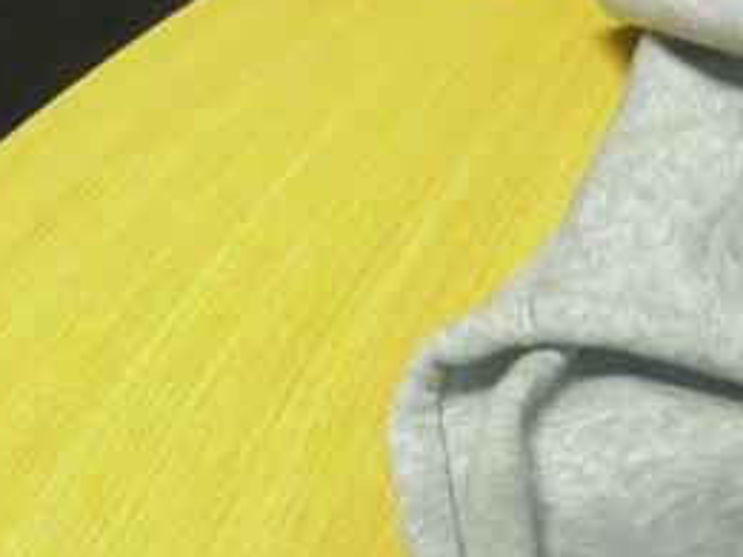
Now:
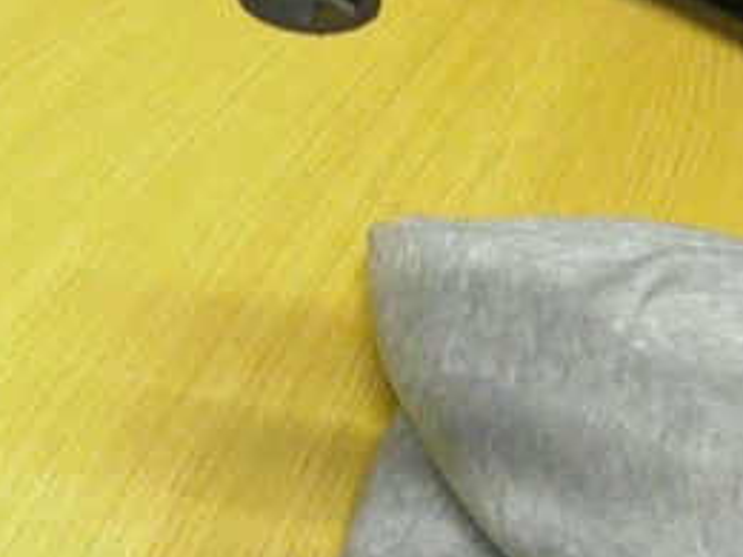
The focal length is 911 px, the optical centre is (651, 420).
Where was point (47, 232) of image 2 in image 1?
[372, 66]
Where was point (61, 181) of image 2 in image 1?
[372, 48]
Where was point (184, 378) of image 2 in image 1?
[486, 104]
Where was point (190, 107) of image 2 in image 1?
[445, 12]
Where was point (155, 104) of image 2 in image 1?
[421, 14]
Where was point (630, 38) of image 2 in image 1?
out of view
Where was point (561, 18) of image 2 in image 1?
out of view
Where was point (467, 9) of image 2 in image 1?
out of view
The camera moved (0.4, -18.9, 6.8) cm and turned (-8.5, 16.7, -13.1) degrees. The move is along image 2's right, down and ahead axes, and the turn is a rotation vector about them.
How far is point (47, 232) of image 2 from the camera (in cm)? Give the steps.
Same point in image 1: (372, 66)
Lens distortion: too large to triangulate
Depth by eye ≈ 20.4 cm
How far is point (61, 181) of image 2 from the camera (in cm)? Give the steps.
Same point in image 1: (372, 48)
Lens distortion: too large to triangulate
Depth by eye ≈ 21.3 cm
